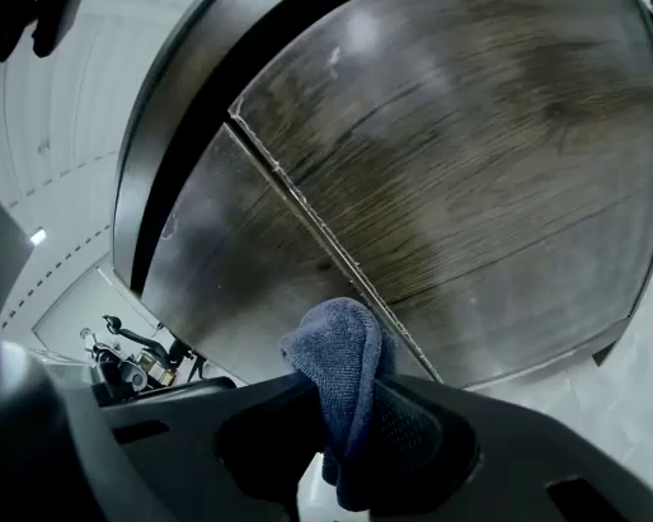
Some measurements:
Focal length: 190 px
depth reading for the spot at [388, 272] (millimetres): 157
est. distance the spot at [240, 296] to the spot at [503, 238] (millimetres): 265
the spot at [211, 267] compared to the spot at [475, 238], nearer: spot at [475, 238]
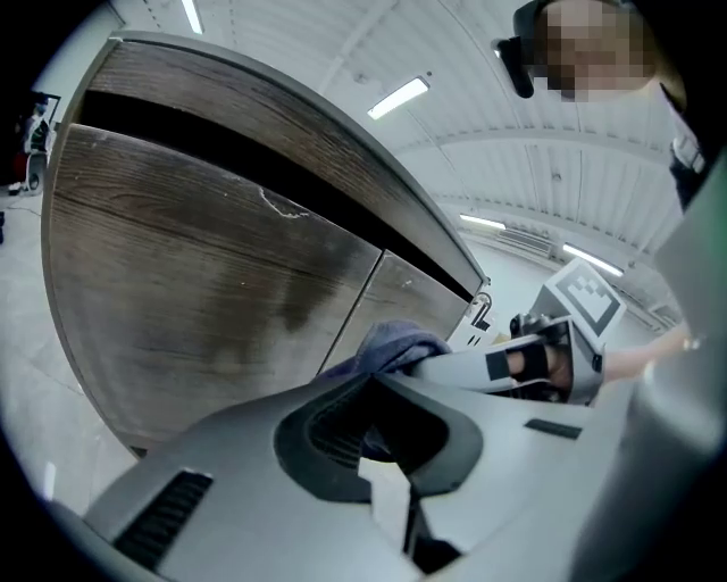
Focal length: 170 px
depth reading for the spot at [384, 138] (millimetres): 2818
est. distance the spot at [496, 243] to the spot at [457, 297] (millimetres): 4695
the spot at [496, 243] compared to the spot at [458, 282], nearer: spot at [458, 282]
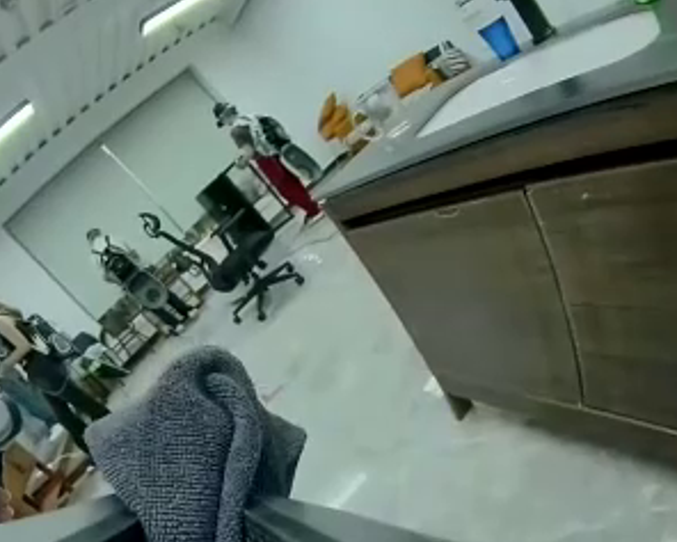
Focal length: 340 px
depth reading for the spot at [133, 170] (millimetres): 4013
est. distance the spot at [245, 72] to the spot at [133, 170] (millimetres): 2210
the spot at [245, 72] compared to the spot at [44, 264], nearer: spot at [44, 264]
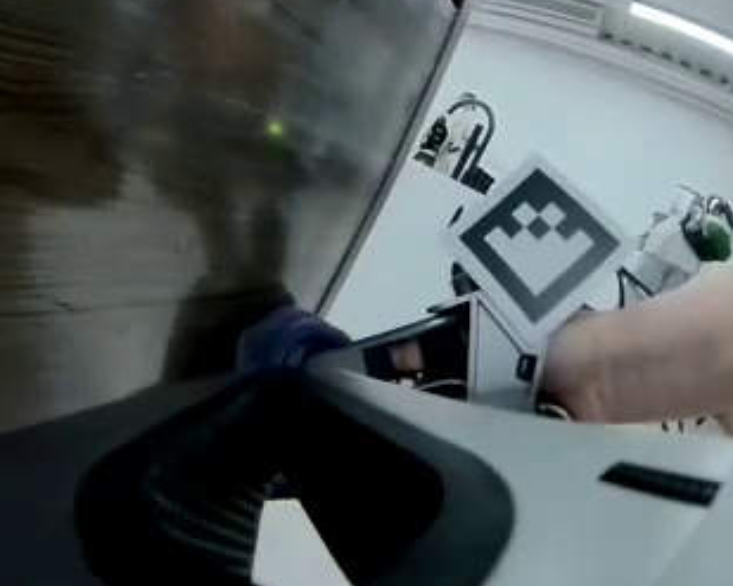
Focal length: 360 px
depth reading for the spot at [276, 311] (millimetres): 238
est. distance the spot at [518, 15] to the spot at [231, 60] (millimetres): 4598
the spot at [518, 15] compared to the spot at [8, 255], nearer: spot at [8, 255]
